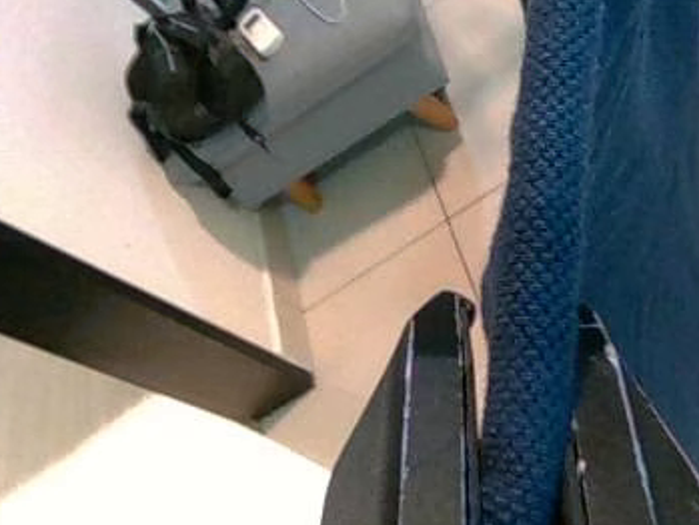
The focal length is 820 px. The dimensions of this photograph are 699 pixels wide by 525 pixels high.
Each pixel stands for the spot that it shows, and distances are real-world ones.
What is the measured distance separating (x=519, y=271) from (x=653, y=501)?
2.4 centimetres

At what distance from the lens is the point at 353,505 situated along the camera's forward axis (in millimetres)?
73

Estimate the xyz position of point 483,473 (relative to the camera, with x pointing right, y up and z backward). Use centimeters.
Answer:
(1.2, -1.9, -7.4)

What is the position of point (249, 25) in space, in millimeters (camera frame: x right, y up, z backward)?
(-155, 369, -1251)

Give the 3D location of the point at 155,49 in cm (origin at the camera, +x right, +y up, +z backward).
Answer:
(-28.6, 31.7, -120.9)

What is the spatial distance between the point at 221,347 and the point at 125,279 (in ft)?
0.562

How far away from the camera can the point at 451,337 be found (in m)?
0.088

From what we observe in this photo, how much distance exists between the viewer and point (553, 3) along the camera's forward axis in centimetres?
8.1

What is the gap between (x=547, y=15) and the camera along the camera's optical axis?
0.265 ft

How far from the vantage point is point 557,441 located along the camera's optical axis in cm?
7.4

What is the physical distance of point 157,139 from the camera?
124.9 centimetres

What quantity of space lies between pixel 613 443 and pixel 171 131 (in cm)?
116.9

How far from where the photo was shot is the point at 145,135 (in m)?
1.271

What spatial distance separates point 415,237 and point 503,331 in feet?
3.963

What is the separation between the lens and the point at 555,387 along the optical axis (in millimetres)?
76

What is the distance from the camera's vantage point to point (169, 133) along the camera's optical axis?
119.3 centimetres
